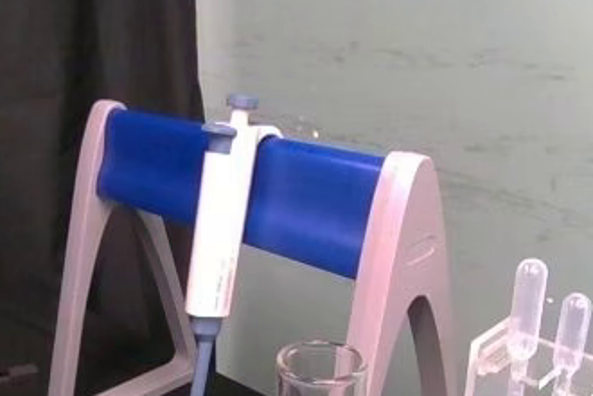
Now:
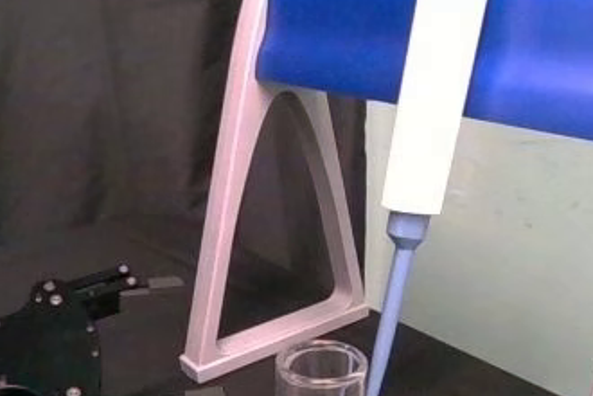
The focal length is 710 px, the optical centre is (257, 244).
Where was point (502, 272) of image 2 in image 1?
[328, 321]
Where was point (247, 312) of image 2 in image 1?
[100, 377]
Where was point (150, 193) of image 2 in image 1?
[14, 264]
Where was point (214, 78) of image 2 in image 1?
[71, 160]
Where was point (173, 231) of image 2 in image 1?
[36, 299]
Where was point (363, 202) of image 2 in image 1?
hidden
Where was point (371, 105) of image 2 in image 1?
hidden
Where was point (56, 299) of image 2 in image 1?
out of view
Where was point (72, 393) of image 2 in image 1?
out of view
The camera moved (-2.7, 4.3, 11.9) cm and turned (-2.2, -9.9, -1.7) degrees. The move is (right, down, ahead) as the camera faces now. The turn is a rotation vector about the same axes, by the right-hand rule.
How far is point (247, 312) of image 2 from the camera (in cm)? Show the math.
In image 1: (100, 377)
Lens distortion: small
Without the rotation = (100, 377) rotated by (2.2, 9.9, 1.7) degrees = (222, 343)
Parallax in y = 343 - 312 = 31 px
Pixels from centre = 343 - 244 = 99 px
Depth = (focal length × move down - pixels from centre × move ahead) / parallax = (710 × 4.3 - 99 × 11.9) / 31 = (3053 - 1178.1) / 31 = 1874.9 / 31 = 60.5 cm
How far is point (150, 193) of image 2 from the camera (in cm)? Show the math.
In image 1: (14, 264)
Lens distortion: small
Without the rotation = (14, 264) rotated by (2.2, 9.9, 1.7) degrees = (145, 231)
Parallax in y = 231 - 193 = 38 px
Pixels from centre = 231 - 244 = -13 px
Depth = (focal length × move down - pixels from centre × move ahead) / parallax = (710 × 4.3 - (-13) × 11.9) / 38 = (3053 - (-154.7)) / 38 = 3207.7 / 38 = 84.4 cm
